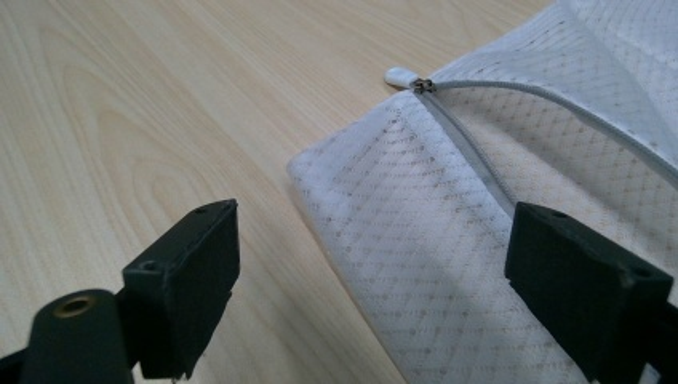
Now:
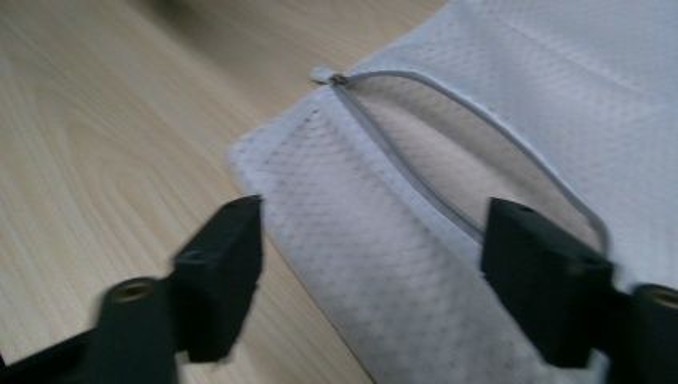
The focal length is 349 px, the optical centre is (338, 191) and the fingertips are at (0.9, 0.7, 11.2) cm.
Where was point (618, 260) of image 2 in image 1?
out of view
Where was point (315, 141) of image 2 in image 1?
[394, 158]
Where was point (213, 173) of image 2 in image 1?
[269, 186]
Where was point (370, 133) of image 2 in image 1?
[465, 154]
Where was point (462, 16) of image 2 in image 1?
[565, 22]
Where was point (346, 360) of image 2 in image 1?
out of view
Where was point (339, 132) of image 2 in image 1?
[426, 150]
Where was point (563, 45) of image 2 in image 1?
out of view
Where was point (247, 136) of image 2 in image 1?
[313, 146]
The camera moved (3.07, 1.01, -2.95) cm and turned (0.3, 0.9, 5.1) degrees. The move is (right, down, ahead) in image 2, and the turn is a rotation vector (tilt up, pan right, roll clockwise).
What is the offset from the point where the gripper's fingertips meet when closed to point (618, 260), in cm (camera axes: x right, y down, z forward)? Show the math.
In image 1: out of view, so can't triangulate
Depth ≈ 13.9 cm
Right of the camera ≈ 11.3 cm
Down from the camera ≈ 2.7 cm
From the fingertips = (right, down, depth) - fingertips = (11.3, 2.7, 13.9) - (0.9, 0.7, 11.2) = (10.4, 2.0, 2.7) cm
Between the fingers? no
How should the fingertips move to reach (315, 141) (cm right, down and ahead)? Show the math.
In image 1: (394, 158)
Lens distortion: small
Without the rotation = (394, 158) rotated by (-0.3, -0.9, -5.1) degrees = (385, 155)
Parallax in x = 385 - 315 = 70 px
Pixels from centre = 385 - 338 = 47 px
Depth = (focal length · move right - pixels from centre · move ahead) / parallax = (349 · 3.07 - 47 · (-2.95)) / 70 = (1071.43 - (-138.65)) / 70 = 1210.08 / 70 = 17.3 cm
Right of the camera = (x - centre x) · depth / focal length = (315 - 338) · 17.3 / 349 = -1.1 cm
Down from the camera = (y - centre y) · depth / focal length = (141 - 191) · 17.3 / 349 = -2.5 cm
From the fingertips = (right, down, depth) - fingertips = (-1.1, -2.5, 17.3) - (0.9, 0.7, 11.2) = (-2.0, -3.2, 6.1) cm
Between the fingers? no
